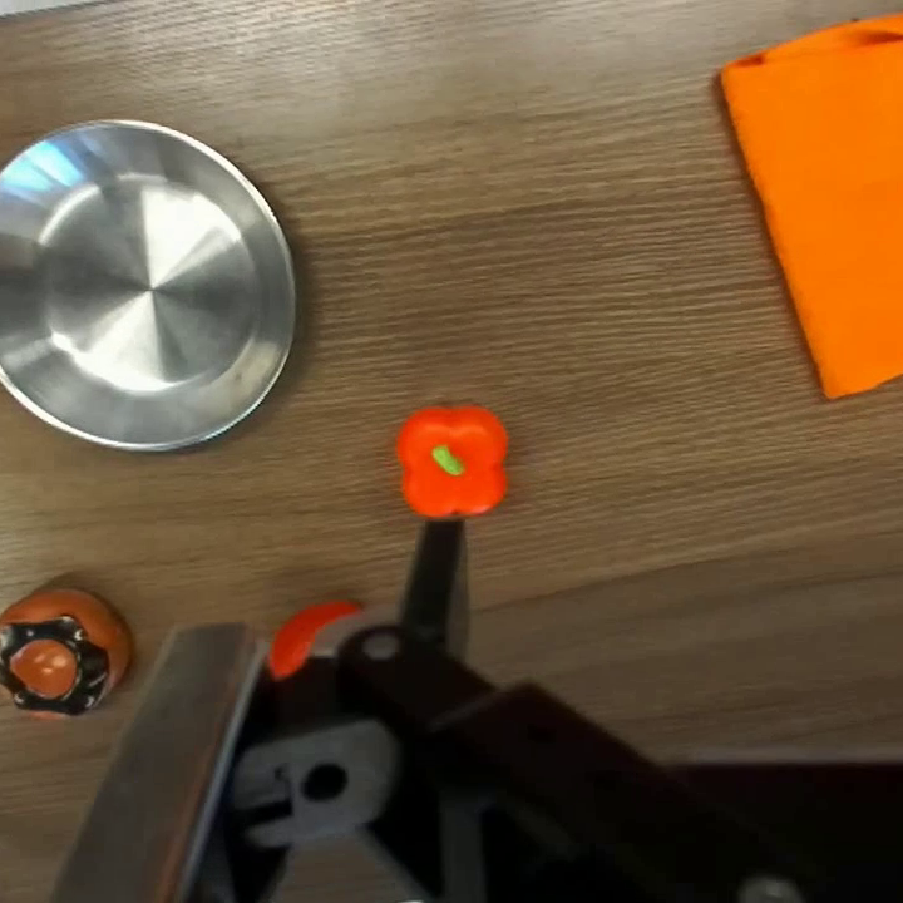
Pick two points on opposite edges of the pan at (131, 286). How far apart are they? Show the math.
True size ≈ 12.6 cm
Opposite edges: (32, 410), (108, 121)
Size in pixels = √((108 − 32)² + (410 − 121)²) = 299 px
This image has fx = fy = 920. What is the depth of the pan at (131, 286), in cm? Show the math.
Depth = focal length × true size ÷ size in pixels = 920 × 12.6 ÷ 299 = 38.8 cm
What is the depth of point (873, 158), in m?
0.397
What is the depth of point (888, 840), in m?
0.085
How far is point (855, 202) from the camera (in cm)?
40.1
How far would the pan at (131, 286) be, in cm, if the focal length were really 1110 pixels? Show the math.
Depth = focal length × true size ÷ size in pixels = 1110 × 12.6 ÷ 299 = 46.8 cm
